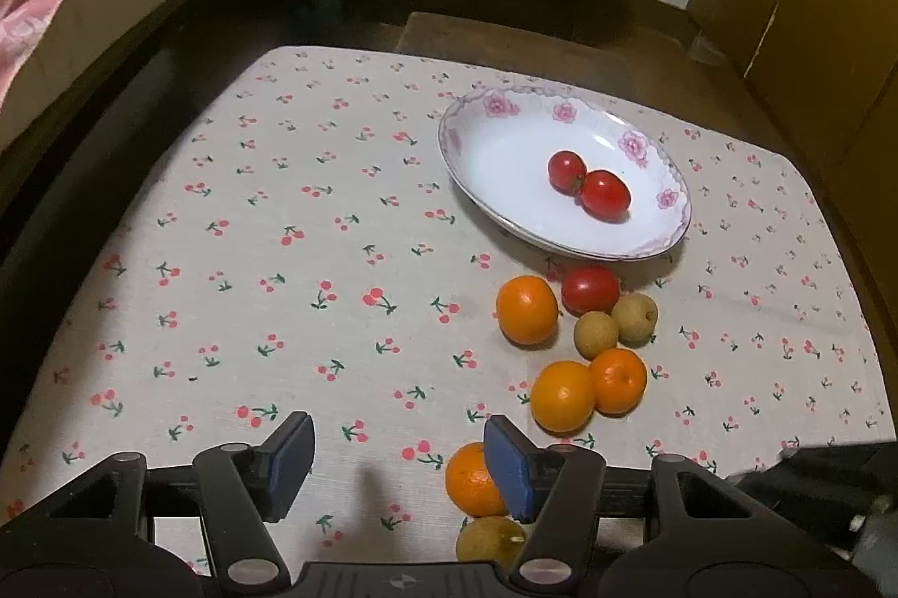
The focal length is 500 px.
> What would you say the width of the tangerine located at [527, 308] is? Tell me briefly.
About 3.3 cm, judging by the image.
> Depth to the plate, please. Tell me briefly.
35.5 cm or so.
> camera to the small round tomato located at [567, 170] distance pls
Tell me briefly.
Depth: 31.6 cm.
